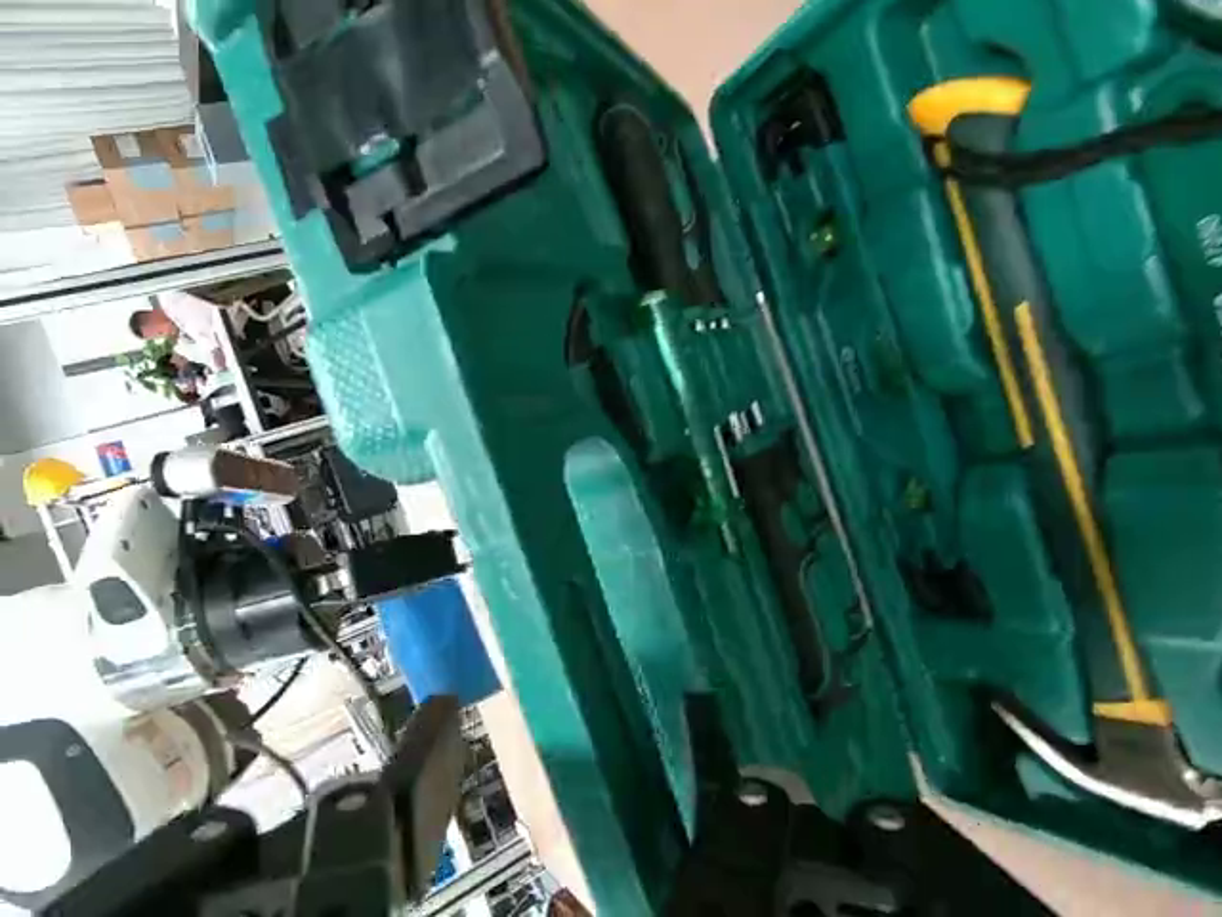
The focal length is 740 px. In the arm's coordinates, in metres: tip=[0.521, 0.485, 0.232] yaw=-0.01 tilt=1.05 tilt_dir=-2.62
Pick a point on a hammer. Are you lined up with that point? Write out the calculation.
Hammer: pixel (1032, 383)
Where the gripper would land if it went straight down: (658, 674)
Offset right in the image ≈ -0.022 m, after correcting for the viewing angle (in raw pixels, the point is right of the landing spot)
Offset up in the image ≈ 0.013 m
Image right, in the arm's axes = (cos(yaw), sin(yaw)) = (cos(-0.01), sin(-0.01)) = (1.000, -0.010)
Image up, in the arm's axes = (-sin(yaw), cos(yaw)) = (0.010, 1.000)
Move = offset right × image right + offset up × image up = -0.022 × (1.000, -0.010) + 0.013 × (0.010, 1.000) = (-0.022, 0.013) m
New position = tip + move = (0.521, 0.485) + (-0.022, 0.013) = (0.499, 0.498) m
Distance to move = √((-0.022)² + 0.013²) = 0.026 m
Lined up (within 0.02 m)? 0.026 ≥ 0.02, so no
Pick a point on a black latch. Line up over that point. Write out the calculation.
Black latch: pixel (394, 107)
Where the gripper would land if it went straight down: (658, 674)
Offset right in the image ≈ -0.039 m
Offset up in the image ≈ 0.114 m
Image right, in the arm's axes = (cos(yaw), sin(yaw)) = (cos(-0.01), sin(-0.01)) = (1.000, -0.010)
Image up, in the arm's axes = (-sin(yaw), cos(yaw)) = (0.010, 1.000)
Move = offset right × image right + offset up × image up = -0.039 × (1.000, -0.010) + 0.114 × (0.010, 1.000) = (-0.038, 0.114) m
New position = tip + move = (0.521, 0.485) + (-0.038, 0.114) = (0.483, 0.599) m
Distance to move = √((-0.038)² + 0.114²) = 0.120 m
Already lined up (within 0.02 m)? 0.120 ≥ 0.02, so no
